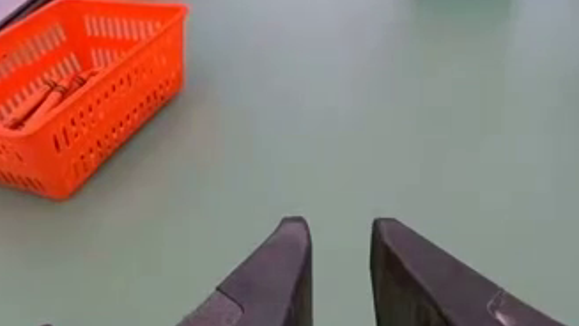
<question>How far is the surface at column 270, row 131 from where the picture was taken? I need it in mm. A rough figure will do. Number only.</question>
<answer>376</answer>
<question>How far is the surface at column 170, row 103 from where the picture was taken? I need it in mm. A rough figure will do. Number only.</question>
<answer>417</answer>
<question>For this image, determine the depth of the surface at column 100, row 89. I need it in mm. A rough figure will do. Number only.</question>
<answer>334</answer>
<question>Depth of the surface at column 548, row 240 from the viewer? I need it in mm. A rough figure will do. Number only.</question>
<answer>276</answer>
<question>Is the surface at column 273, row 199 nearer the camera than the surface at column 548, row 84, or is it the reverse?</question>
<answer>surface at column 273, row 199</answer>
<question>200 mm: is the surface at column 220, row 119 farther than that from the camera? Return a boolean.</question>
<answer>True</answer>
